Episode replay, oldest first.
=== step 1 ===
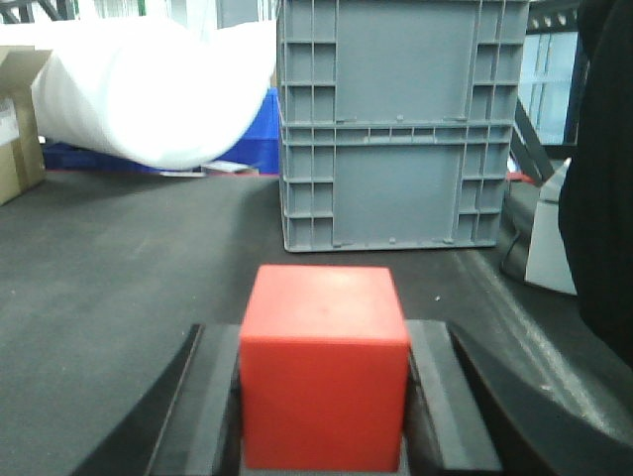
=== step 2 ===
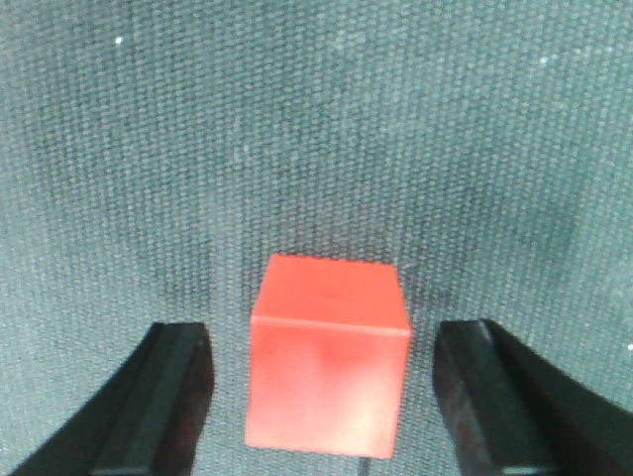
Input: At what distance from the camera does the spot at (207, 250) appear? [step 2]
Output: 13 cm
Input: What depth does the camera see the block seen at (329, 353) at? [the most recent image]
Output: 10 cm
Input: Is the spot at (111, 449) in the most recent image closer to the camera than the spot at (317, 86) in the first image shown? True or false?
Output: True
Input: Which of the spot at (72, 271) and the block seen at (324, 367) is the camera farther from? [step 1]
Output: The spot at (72, 271)
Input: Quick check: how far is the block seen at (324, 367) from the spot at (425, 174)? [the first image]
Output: 79 cm
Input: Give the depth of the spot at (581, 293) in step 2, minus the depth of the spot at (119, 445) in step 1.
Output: 6 cm
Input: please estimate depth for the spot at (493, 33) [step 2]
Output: 11 cm
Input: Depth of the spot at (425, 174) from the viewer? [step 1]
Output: 85 cm
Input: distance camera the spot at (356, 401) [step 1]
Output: 10 cm
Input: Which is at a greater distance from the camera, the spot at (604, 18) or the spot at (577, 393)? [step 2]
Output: The spot at (604, 18)
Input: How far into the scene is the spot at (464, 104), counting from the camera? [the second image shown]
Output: 11 cm
